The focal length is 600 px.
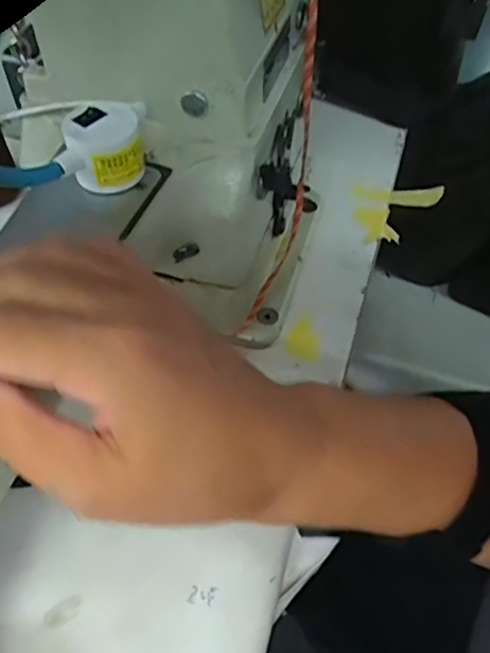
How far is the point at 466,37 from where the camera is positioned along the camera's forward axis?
488 mm

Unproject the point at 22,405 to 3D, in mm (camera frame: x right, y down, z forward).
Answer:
(-75, 26, 206)

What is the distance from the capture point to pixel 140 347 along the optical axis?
19.5cm

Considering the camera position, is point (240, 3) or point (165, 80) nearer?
point (240, 3)

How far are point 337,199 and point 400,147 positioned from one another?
0.341ft

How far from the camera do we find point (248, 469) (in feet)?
0.699

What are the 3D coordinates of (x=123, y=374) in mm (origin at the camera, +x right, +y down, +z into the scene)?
(-38, 15, 192)

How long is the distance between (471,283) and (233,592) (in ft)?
1.530

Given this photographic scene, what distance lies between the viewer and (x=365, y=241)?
49.5cm

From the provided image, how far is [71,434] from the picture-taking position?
0.207 meters

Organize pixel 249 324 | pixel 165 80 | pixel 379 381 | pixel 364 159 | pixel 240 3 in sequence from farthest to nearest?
pixel 379 381 > pixel 364 159 > pixel 249 324 > pixel 165 80 > pixel 240 3

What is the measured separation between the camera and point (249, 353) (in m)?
0.439

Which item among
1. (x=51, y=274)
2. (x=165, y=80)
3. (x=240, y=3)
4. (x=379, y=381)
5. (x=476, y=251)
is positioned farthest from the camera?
(x=379, y=381)

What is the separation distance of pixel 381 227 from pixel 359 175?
0.066 meters

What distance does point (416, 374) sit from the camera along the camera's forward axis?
2.188 ft

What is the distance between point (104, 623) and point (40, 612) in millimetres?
34

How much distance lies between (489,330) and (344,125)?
0.291m

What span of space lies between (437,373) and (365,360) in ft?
0.261

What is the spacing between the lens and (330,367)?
43.3cm

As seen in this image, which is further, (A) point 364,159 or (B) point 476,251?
(B) point 476,251

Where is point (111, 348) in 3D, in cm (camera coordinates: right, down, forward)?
(-4.2, 0.7, 19.1)

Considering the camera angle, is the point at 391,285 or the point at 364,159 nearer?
the point at 364,159

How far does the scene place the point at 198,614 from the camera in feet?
1.041
